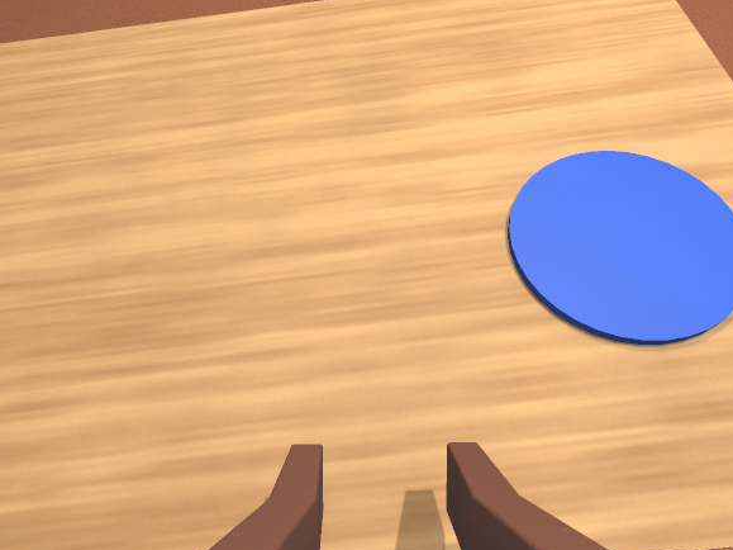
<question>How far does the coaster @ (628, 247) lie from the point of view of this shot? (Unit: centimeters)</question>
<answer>Roughly 19.0 cm</answer>
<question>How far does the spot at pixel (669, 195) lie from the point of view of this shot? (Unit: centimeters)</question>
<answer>Roughly 20.1 cm</answer>
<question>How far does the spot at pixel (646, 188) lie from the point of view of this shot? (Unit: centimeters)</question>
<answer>Roughly 20.3 cm</answer>
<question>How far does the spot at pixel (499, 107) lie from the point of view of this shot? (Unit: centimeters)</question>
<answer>Roughly 23.6 cm</answer>
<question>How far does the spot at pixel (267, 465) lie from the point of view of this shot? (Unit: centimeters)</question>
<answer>Roughly 16.1 cm</answer>
